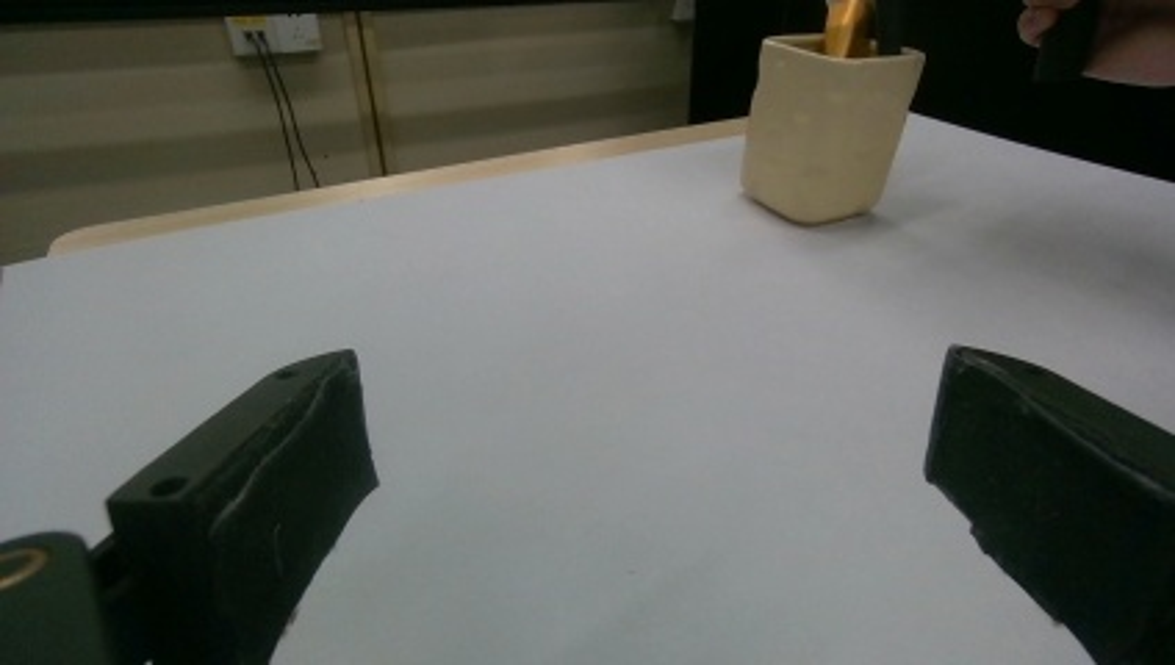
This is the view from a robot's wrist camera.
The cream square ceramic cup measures 4 in across.
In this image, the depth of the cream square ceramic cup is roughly 14 in.
